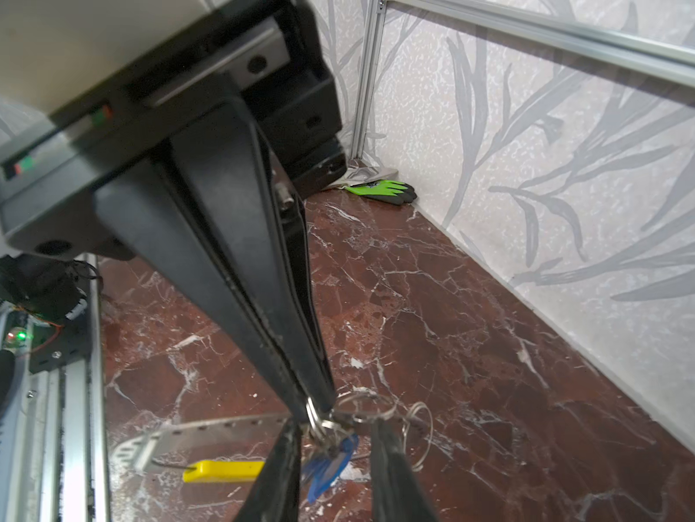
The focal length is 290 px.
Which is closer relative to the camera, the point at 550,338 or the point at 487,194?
the point at 550,338

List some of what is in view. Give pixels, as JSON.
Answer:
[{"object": "blue key", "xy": [335, 464]}, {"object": "yellow tag", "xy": [224, 470]}, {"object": "small silver keyring", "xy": [313, 418]}, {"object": "grey perforated strip", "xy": [215, 433]}]

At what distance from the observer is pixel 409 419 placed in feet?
1.37

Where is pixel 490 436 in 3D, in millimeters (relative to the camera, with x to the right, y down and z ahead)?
(200, 232, 422)

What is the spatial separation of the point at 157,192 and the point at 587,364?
672 mm

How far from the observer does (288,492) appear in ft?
0.22

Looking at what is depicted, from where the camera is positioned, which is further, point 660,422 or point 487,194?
point 487,194

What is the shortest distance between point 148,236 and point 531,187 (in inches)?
25.80

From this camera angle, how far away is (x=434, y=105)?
702 millimetres

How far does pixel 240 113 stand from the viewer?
72 millimetres

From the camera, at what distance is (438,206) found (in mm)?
773

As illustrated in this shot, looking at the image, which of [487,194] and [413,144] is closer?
[487,194]

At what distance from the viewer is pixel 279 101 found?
9.6 centimetres

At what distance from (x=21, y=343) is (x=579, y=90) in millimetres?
919

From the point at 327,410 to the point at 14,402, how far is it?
525 mm

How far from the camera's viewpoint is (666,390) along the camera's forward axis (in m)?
0.49

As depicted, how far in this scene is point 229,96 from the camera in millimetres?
73

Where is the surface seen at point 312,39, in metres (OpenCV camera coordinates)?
(-0.011, -0.060, 0.086)
